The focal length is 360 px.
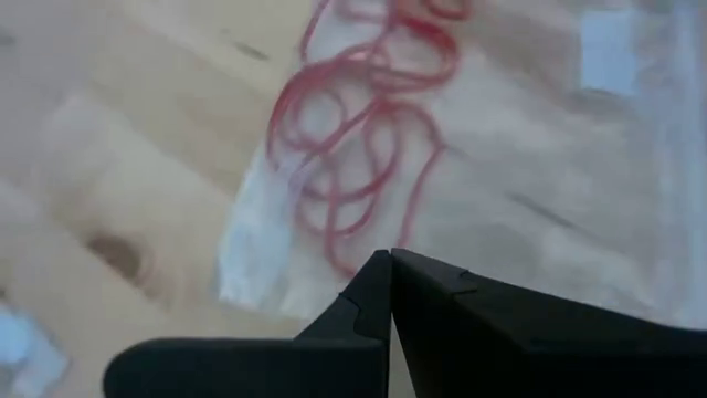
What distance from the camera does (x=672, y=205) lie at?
125 millimetres

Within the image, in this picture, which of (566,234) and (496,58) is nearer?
(566,234)

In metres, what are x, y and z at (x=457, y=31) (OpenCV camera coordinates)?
(0.045, -0.075, 0.157)

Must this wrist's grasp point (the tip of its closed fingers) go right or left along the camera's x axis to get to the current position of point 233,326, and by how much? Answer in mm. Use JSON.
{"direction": "left", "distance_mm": 51}

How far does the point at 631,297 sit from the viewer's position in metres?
0.115

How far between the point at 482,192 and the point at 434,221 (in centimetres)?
2.1

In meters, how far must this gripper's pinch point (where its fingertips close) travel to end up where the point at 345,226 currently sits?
0.027

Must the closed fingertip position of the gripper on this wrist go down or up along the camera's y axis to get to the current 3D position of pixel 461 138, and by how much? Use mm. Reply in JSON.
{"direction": "up", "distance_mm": 43}

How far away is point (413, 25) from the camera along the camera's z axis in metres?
0.159

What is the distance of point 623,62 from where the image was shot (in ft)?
0.481

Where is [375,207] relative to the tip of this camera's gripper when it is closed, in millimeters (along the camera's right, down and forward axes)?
(-3, -16, 22)

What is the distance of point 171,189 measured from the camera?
0.455 feet

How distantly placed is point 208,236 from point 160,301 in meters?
0.027

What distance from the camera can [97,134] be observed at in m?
0.149

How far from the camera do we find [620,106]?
0.458 ft

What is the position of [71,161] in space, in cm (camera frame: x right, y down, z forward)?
(-11.7, -1.6, 14.5)

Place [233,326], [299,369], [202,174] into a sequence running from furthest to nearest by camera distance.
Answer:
[202,174] > [233,326] > [299,369]

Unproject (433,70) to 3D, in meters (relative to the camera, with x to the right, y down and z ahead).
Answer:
(0.033, -0.055, 0.150)

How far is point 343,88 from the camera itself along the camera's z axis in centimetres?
15.0

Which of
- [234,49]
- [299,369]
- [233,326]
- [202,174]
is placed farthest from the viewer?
[234,49]

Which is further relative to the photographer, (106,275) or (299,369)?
(106,275)

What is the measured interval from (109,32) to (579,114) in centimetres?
21.2

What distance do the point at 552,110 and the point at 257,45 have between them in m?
0.128

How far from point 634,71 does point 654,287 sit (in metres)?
0.088

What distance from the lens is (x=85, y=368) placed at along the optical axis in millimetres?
118

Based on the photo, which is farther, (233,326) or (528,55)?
(528,55)

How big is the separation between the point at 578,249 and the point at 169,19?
0.200m
